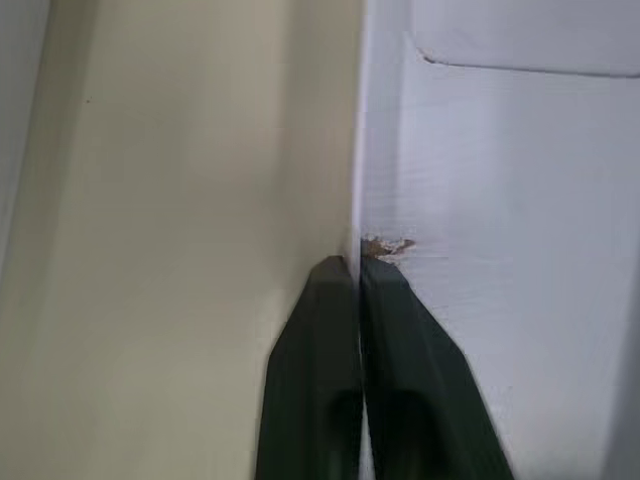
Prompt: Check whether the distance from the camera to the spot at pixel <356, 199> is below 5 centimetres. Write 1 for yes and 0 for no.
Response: 0

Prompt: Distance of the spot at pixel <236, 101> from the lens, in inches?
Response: 4.4 inches or so.

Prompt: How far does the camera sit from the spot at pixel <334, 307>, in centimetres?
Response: It's 7.1 centimetres away.

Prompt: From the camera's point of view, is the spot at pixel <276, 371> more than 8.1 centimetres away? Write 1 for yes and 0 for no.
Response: 0

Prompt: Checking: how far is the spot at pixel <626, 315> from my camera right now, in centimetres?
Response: I'd say 11.3 centimetres.

